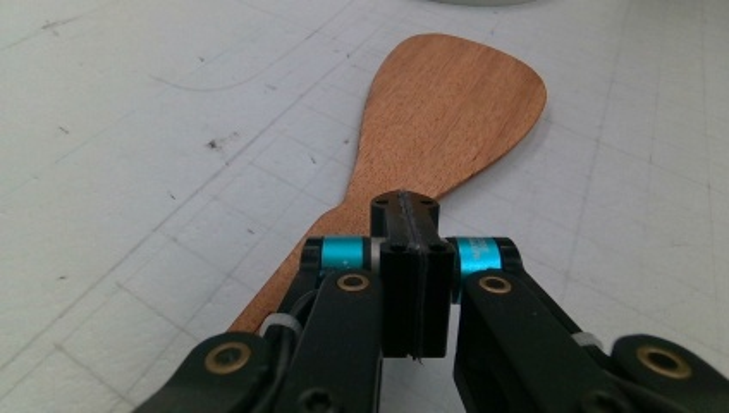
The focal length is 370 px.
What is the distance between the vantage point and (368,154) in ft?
0.475

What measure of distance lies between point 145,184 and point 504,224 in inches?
5.13

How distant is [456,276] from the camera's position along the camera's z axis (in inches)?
2.97

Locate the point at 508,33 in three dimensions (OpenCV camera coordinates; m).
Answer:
(0.085, -0.103, 0.221)

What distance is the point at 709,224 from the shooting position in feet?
0.486

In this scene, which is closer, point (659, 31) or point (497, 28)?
point (497, 28)

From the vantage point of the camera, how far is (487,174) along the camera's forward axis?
151 mm

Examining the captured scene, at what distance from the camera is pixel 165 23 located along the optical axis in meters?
0.192

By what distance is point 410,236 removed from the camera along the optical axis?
7.7cm

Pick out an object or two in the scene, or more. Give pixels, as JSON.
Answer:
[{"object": "handle", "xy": [284, 284]}]

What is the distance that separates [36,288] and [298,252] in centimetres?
7.5

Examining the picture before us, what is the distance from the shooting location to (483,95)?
0.172 meters

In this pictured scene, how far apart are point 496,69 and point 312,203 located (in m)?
0.118

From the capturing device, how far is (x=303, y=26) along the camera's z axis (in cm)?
20.3

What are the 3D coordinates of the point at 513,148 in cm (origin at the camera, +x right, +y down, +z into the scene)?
(6.4, -2.5, 15.9)

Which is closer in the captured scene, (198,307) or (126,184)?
(198,307)

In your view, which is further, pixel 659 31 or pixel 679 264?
pixel 659 31

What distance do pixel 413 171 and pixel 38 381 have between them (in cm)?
12.3
